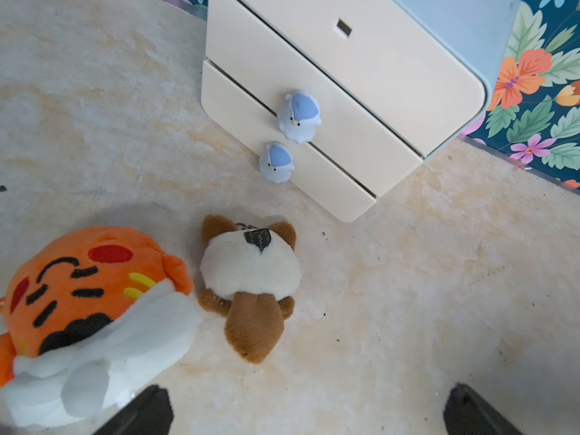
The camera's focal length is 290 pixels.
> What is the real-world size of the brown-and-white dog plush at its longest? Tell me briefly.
8.7 centimetres.
